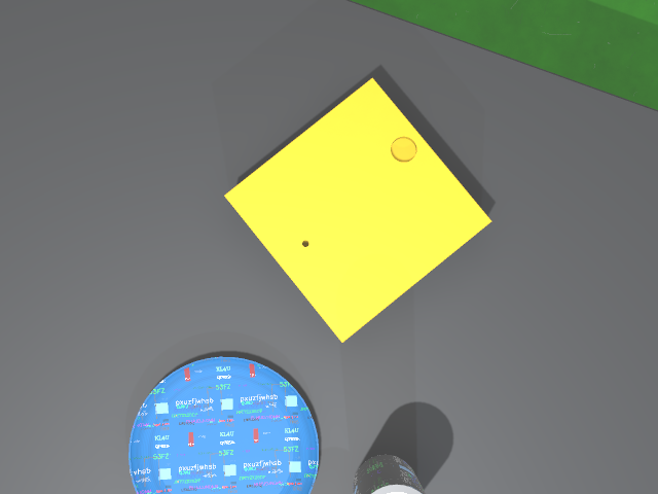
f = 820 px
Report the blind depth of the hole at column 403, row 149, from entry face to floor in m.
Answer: 0.006 m
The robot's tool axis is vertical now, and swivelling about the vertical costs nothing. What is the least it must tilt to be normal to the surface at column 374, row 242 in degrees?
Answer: 0 deg
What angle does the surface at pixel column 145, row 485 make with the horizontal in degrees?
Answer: 25 deg
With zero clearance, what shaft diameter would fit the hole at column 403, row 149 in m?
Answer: 0.021 m
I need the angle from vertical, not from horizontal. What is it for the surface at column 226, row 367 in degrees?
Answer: 66 deg
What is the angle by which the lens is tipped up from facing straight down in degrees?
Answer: 5 deg
